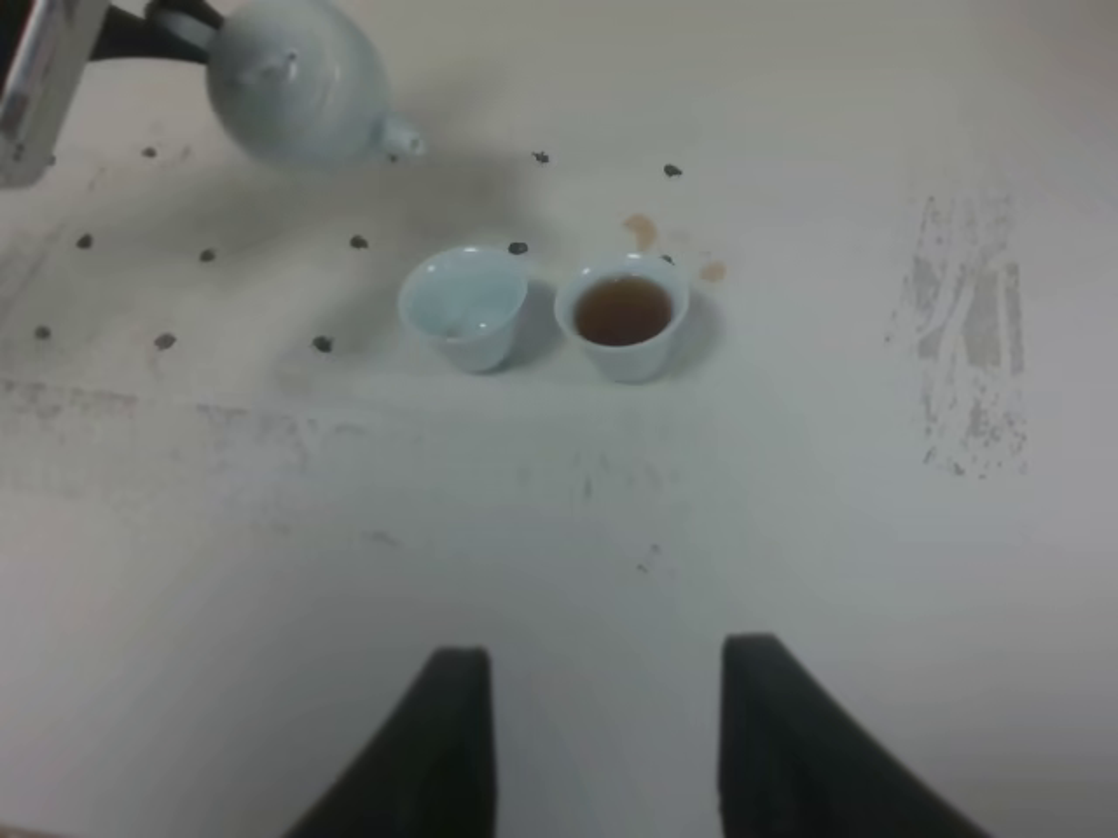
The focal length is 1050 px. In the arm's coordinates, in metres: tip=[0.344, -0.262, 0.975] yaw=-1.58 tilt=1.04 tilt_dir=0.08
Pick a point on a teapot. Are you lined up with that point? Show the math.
Teapot: pixel (297, 82)
Going straight down, the gripper lands: below the image
Error right in the image ≈ -0.124 m
Error up in the image ≈ 0.313 m
Image right, in the arm's axes = (cos(yaw), sin(yaw)) = (cos(-1.58), sin(-1.58)) = (-0.009, -1.000)
Image up, in the arm's axes = (-sin(yaw), cos(yaw)) = (1.000, -0.009)
Move = error right * image right + error up * image up = -0.124 * (-0.009, -1.000) + 0.313 * (1.000, -0.009) = (0.314, 0.121) m
Target = tip + move = (0.344, -0.262) + (0.314, 0.121) = (0.658, -0.141) m
Distance to move = sqrt(0.314^2 + 0.121^2) = 0.337 m
Lined up (within 0.02 m)? 0.337 >= 0.02, so no
